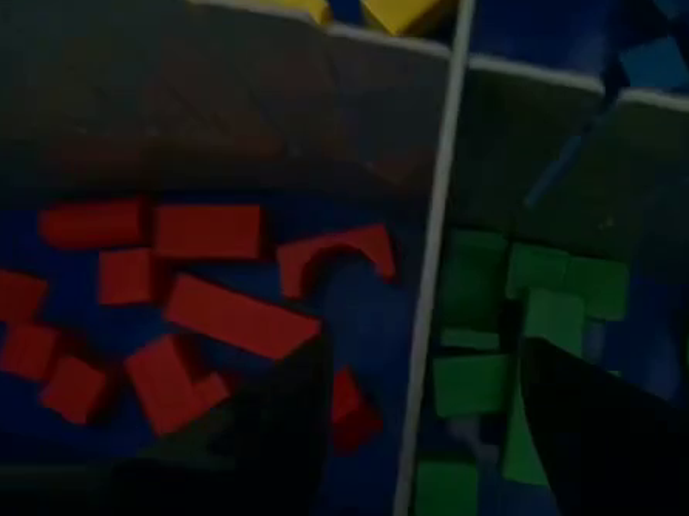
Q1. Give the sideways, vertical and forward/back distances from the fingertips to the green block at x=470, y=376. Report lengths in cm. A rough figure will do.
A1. right: 3; down: 8; forward: 12

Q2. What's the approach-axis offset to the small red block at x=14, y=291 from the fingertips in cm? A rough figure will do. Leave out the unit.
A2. 18

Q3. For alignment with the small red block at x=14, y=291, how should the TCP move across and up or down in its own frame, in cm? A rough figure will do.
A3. left: 24; down: 6

